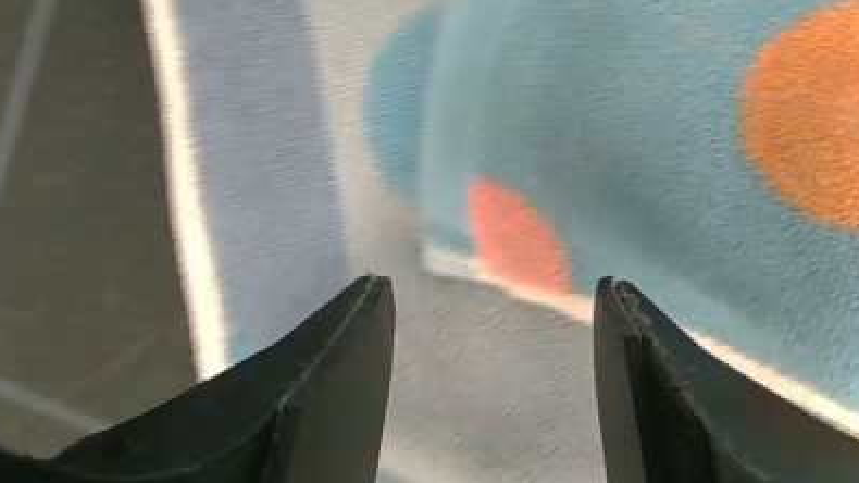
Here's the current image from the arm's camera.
Along the gripper's pointing direction, the light blue spotted towel at (770, 5) lies ahead of the fingertips by 4.5 cm.
Relative to the end effector, the light blue spotted towel at (770, 5) falls on the right.
